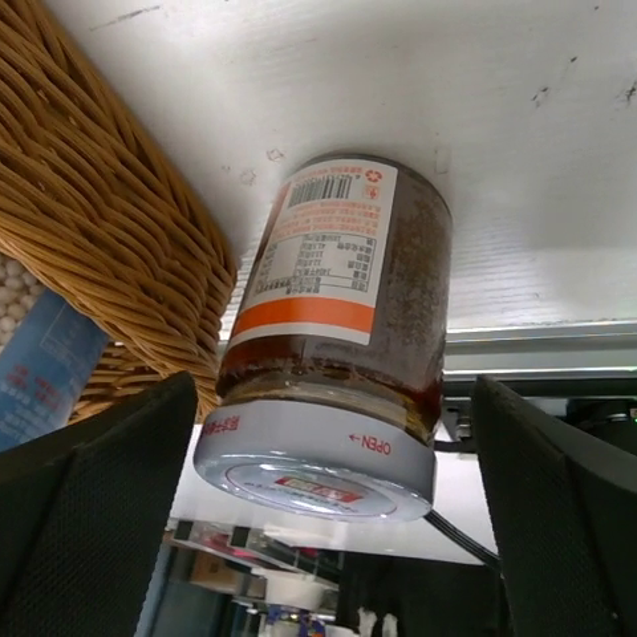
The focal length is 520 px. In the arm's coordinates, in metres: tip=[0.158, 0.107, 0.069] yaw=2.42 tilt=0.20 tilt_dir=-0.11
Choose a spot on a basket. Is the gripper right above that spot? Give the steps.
Basket: pixel (43, 165)
Where the gripper would land: (332, 384)
Error right in the image ≈ -0.075 m
Error up in the image ≈ 0.049 m
Image right, in the arm's axes = (cos(yaw), sin(yaw)) = (cos(2.42), sin(2.42)) = (-0.751, 0.661)
Image up, in the arm's axes = (-sin(yaw), cos(yaw)) = (-0.661, -0.751)
Move = error right × image right + error up × image up = -0.075 × (-0.751, 0.661) + 0.049 × (-0.661, -0.751) = (0.024, -0.086) m
Goal = tip + move = (0.158, 0.107) + (0.024, -0.086) = (0.182, 0.021) m
Length of the move = √(0.024² + (-0.086)²) = 0.089 m
Lined up (within 0.02 m)? 0.089 ≥ 0.02, so no
